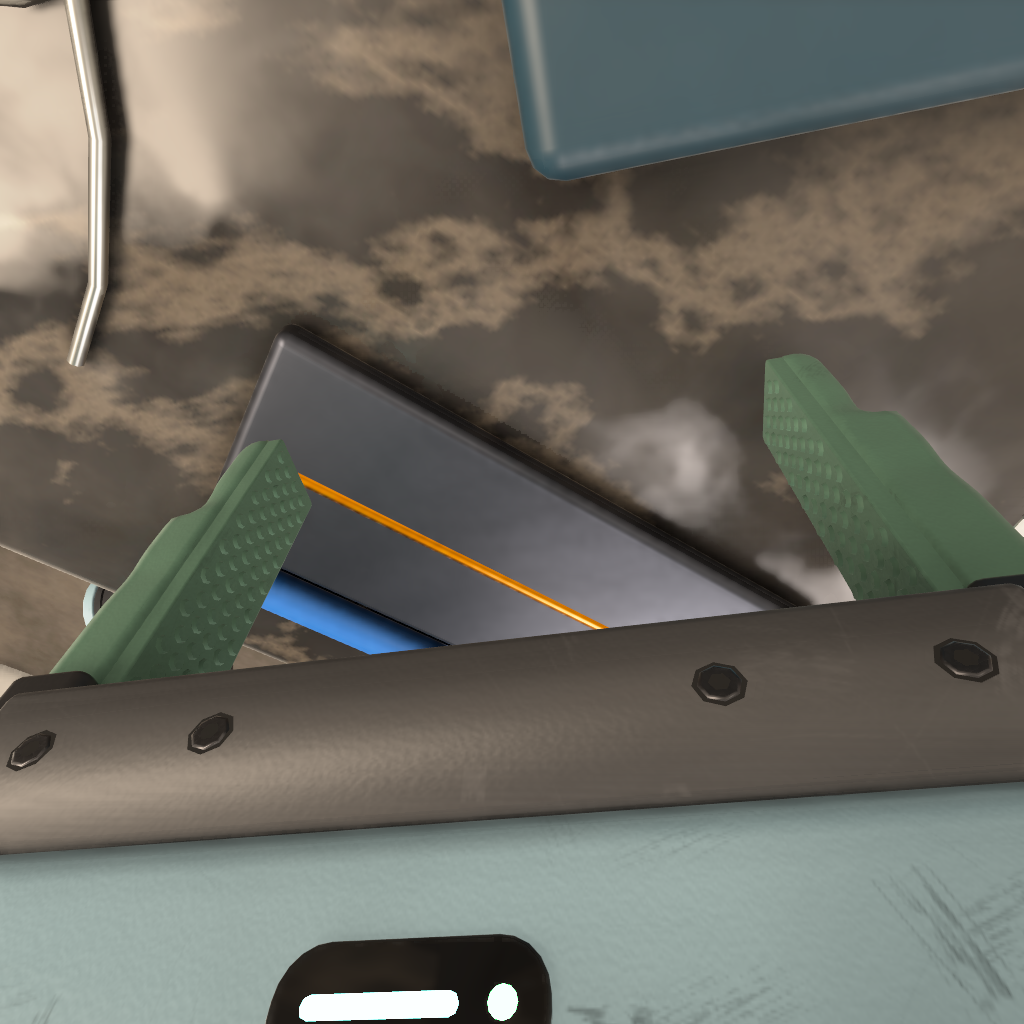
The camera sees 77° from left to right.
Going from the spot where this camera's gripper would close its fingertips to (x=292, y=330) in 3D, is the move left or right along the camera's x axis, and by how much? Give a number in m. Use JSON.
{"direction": "left", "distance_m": 0.065}

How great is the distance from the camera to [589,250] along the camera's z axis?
17.2cm

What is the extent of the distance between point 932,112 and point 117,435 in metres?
0.252

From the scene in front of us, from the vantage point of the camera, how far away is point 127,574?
0.858ft

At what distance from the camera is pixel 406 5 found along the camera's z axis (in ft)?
0.469

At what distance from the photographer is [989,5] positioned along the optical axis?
115 mm

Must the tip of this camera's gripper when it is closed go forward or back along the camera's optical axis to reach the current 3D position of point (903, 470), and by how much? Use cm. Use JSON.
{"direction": "back", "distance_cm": 5.4}

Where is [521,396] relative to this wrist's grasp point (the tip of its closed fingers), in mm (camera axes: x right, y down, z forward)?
(1, -18, 48)

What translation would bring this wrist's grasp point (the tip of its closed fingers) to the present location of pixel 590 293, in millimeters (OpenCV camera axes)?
(20, -43, 27)

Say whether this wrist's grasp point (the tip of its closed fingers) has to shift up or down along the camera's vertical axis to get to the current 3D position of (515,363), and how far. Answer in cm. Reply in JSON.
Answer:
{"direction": "up", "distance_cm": 2.7}

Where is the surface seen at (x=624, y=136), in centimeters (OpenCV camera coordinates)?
(2.3, -7.7, 13.1)

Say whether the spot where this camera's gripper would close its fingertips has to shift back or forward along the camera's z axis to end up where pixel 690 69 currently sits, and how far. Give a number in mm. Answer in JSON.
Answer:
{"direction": "back", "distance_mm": 28}

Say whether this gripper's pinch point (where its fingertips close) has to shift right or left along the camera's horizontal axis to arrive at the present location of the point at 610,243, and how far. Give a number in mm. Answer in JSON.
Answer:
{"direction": "right", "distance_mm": 24}

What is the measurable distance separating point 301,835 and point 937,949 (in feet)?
0.153

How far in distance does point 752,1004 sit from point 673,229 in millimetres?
167

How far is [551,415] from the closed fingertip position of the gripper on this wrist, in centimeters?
5.4

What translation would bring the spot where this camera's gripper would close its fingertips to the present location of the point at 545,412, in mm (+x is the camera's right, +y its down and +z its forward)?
(9, -14, 51)

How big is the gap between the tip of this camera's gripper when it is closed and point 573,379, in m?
0.052

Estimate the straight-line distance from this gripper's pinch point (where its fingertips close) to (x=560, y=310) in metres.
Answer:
0.052

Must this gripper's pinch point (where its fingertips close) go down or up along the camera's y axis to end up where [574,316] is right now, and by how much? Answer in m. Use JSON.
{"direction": "up", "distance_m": 0.038}
